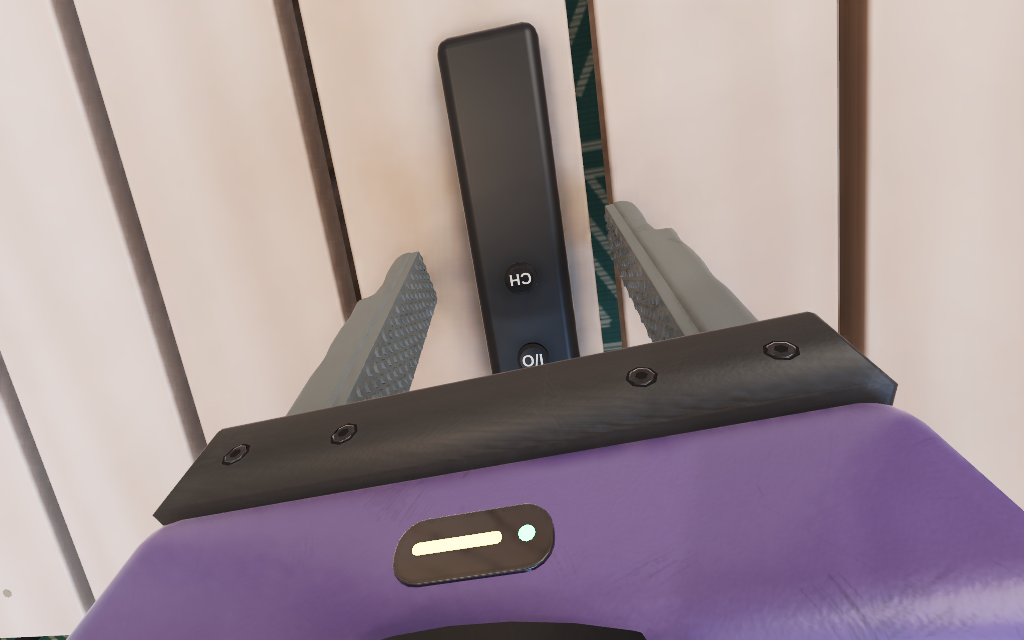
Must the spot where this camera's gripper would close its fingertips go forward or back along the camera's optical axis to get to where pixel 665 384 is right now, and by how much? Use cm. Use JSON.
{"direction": "back", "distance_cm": 11.8}

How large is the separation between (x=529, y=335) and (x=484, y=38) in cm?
12.1

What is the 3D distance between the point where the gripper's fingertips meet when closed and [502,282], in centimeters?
1.4

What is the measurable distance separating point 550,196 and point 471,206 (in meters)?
0.033

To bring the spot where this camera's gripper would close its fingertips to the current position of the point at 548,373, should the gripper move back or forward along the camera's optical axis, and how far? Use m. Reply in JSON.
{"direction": "back", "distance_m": 0.109}

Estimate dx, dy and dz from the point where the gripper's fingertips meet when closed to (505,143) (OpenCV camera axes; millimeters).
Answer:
(-4, -45, -5)

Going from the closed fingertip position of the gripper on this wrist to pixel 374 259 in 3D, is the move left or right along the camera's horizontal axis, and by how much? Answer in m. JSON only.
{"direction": "left", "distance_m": 0.068}

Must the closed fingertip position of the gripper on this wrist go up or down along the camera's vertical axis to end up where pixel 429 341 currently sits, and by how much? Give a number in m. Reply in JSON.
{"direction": "down", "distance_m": 0.038}

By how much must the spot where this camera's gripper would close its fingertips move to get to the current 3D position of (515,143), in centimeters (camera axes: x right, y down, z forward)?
(0.0, -4.5, -0.5)

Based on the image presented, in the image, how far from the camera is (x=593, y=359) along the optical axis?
0.246 feet

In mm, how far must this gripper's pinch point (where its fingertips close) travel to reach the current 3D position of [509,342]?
39

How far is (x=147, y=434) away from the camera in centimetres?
24.2

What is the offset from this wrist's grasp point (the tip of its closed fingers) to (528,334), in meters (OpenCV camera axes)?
(0.006, 0.034, 0.010)

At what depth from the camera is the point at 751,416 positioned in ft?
0.191

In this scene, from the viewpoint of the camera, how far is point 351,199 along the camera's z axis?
0.205 m

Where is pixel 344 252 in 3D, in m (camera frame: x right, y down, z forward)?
(-0.087, -0.035, 0.228)

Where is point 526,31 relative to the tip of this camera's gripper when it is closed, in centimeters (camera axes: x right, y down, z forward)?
(0.4, -8.5, -1.4)

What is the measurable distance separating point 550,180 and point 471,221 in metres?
0.037

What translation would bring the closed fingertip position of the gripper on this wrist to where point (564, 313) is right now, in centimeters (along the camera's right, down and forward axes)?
(2.1, 2.4, 0.7)

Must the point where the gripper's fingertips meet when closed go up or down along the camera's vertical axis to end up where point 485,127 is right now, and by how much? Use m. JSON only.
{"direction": "up", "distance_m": 0.051}
